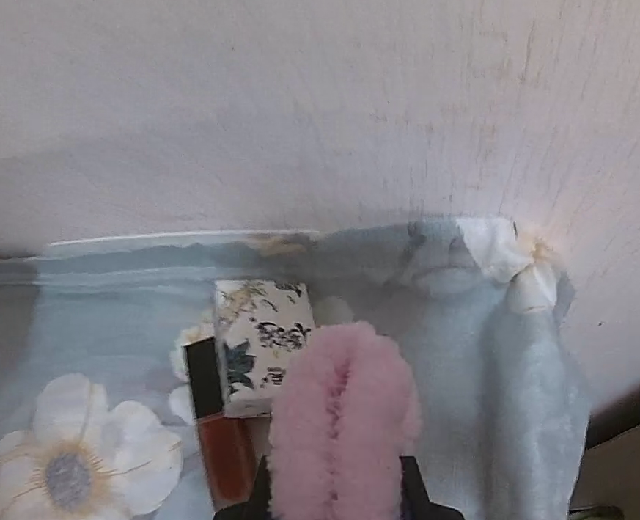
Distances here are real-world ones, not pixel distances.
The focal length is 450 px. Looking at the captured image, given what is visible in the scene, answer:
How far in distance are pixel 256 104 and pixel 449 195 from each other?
0.341 feet

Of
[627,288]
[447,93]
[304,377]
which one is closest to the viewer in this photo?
[304,377]

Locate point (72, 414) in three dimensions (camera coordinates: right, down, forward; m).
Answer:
(-0.156, 0.089, 0.239)

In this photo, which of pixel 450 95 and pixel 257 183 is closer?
pixel 450 95

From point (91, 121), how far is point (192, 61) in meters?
0.076

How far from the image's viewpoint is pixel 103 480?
0.214 metres

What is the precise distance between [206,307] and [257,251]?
1.82 inches

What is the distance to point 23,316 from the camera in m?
0.288

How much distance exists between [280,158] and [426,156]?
72mm

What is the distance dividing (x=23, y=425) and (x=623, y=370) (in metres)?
0.478

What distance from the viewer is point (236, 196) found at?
9.96 inches

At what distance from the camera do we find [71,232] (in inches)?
11.98

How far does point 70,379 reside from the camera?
0.253 metres

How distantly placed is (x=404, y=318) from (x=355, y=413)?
14.5cm

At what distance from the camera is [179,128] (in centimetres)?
21.7

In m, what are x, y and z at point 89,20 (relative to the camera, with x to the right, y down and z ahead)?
(-0.101, -0.113, 0.163)

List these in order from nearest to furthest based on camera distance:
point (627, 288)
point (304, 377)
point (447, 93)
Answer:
point (304, 377) < point (447, 93) < point (627, 288)

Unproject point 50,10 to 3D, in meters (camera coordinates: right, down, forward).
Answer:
(-0.121, -0.122, 0.157)

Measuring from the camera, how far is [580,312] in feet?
0.903

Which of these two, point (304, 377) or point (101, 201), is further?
point (101, 201)

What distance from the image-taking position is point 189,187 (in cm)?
25.2

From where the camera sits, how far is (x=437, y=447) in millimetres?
202
